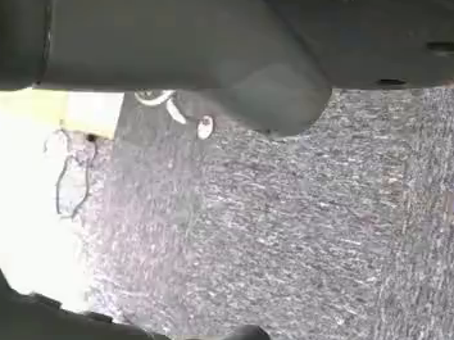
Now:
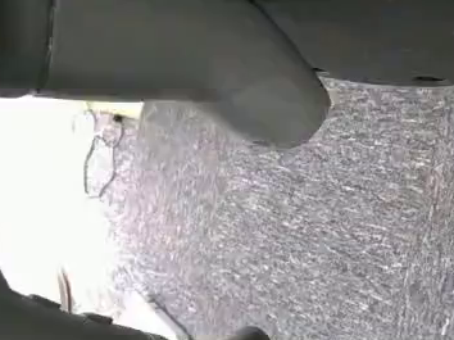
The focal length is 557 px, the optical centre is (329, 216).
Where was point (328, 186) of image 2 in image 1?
[303, 203]
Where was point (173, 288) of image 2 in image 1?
[148, 307]
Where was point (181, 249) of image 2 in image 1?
[155, 268]
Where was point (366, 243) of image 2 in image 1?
[341, 258]
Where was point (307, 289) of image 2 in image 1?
[283, 305]
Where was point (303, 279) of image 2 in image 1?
[279, 295]
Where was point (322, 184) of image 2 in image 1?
[297, 200]
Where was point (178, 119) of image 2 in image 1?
[153, 138]
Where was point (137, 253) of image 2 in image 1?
[111, 273]
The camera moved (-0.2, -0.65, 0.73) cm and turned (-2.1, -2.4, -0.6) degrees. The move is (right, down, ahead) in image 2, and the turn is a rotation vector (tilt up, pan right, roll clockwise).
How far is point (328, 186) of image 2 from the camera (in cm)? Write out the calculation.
Same point in image 1: (303, 203)
Lens distortion: small
Corrected for the turn = (303, 203) rotated by (2.1, 2.4, 0.6) degrees = (327, 182)
Disparity in y = 182 - 186 = -4 px, too small to triangulate
Estimated depth: about 85.9 cm
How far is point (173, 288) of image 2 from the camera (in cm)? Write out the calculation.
Same point in image 1: (148, 307)
Lens distortion: small
Corrected for the turn = (148, 307) rotated by (2.1, 2.4, 0.6) degrees = (174, 283)
Disparity in y = 283 - 288 = -5 px, too small to triangulate
Estimated depth: about 122.6 cm
